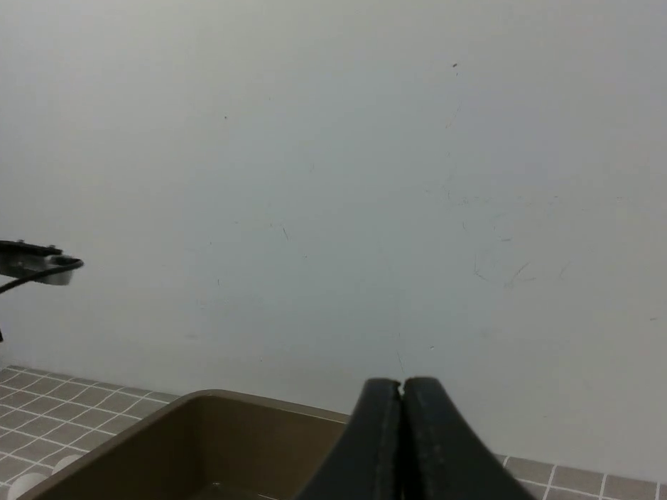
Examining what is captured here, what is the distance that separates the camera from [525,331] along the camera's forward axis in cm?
60.8

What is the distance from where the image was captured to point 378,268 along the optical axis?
2.187ft

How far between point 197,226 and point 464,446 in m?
0.705

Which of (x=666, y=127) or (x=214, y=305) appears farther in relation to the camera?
(x=214, y=305)

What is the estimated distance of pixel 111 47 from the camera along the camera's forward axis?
2.479ft

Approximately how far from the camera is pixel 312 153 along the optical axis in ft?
2.178

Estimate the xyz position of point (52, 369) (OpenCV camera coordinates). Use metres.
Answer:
(-0.416, 0.178, 0.992)

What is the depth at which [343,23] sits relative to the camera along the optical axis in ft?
1.996

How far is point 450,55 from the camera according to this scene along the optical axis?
22.35 inches

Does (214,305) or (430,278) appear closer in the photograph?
(430,278)

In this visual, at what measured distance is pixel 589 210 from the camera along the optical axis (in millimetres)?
547

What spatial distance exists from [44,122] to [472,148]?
0.557m

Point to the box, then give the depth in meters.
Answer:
(196,439), 0.643 meters

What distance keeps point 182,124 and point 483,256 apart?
367 millimetres

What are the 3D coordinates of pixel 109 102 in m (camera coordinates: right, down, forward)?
(-0.260, -0.172, 0.780)

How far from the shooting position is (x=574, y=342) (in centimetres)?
58.7

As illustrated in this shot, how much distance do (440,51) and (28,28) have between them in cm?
52.6

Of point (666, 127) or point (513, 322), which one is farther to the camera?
point (513, 322)
